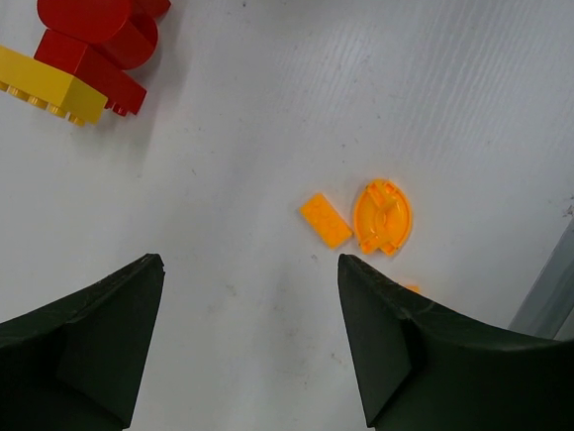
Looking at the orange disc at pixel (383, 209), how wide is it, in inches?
1.3in
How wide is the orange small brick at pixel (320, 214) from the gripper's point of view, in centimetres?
1.6cm
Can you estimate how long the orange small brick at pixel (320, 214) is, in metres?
0.032m
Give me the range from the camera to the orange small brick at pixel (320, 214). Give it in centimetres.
23.2cm
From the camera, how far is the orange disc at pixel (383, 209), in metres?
0.217m
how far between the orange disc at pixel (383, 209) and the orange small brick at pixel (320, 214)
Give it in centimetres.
3.7cm
